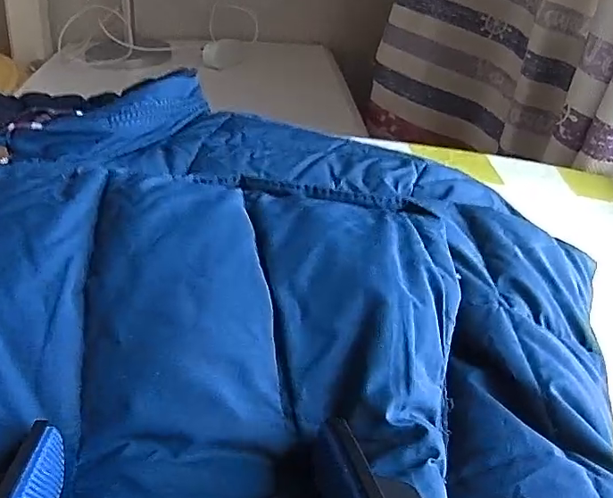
(1) From where this photo was taken, how far away is the puffy blue quilted jacket at 23,280? Give it in millimetres.
Solution: Approx. 134 millimetres.
(2) Work out which of the point at 553,268 and the point at 17,142 is closer to the camera.
Solution: The point at 553,268.
(3) What's the camera depth reading for the point at 84,373? Give it in millimetres.
Solution: Approx. 117 millimetres.
(4) Estimate depth: the point at 390,195. Give it in millimetres.
Solution: Approx. 244 millimetres.
